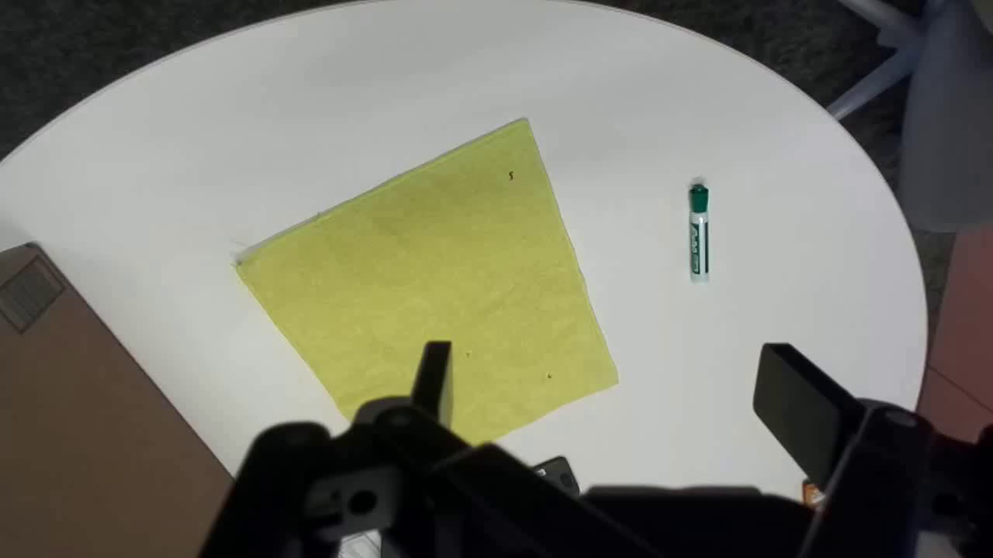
The green towel — how wide is it in reality?
A. 32 cm
B. 50 cm
C. 20 cm
D. 78 cm
A. 32 cm
Next, the distance between the green cap at (x=698, y=192) and the green towel at (x=436, y=260).
A. 29 cm
B. 20 cm
C. 14 cm
A. 29 cm
